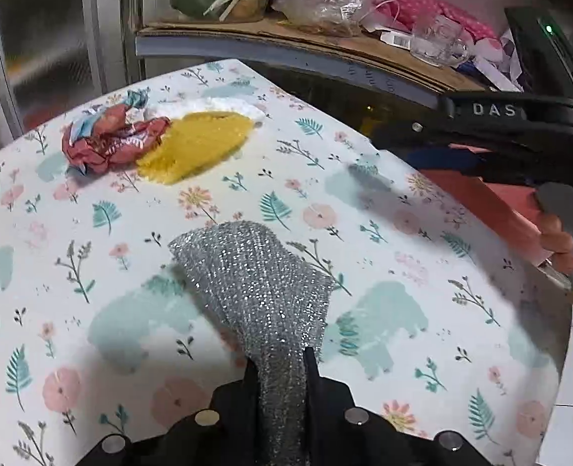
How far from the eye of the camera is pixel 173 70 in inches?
18.07

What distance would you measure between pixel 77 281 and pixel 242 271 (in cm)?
9.1

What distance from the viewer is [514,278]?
0.176 metres

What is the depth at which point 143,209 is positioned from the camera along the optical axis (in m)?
0.173

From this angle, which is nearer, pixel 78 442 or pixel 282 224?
pixel 78 442

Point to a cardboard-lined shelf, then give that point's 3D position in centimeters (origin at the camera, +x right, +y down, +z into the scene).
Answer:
(335, 49), at (6.7, -26.0, 37.4)

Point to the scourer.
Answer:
[265, 289]

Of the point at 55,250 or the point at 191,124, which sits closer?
the point at 55,250

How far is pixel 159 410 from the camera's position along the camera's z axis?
0.334 feet

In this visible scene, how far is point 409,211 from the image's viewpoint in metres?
0.205

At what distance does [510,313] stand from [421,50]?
0.443m

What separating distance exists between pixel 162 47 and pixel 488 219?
497 millimetres

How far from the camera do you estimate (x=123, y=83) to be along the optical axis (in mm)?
453

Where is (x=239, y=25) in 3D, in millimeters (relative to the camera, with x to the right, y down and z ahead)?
(-68, -322, 391)

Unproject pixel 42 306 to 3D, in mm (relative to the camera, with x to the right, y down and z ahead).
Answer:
(-128, 32, 120)

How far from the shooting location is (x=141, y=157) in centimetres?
18.8

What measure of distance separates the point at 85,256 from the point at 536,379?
271mm

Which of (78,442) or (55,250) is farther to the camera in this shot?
(55,250)

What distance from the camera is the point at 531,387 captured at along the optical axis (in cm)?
11.8

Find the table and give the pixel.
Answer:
(10, 324)
